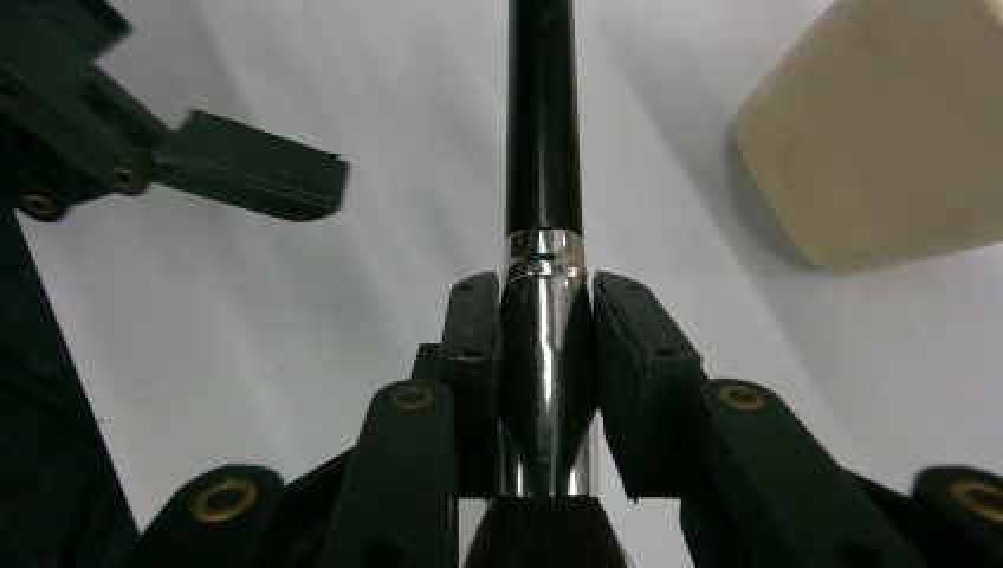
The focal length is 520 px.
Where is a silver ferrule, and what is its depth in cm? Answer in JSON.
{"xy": [547, 396], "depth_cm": 7.8}
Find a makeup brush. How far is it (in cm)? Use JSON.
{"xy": [545, 526], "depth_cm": 7.0}
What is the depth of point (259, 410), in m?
0.199
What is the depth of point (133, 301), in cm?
20.7
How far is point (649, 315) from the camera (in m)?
0.077
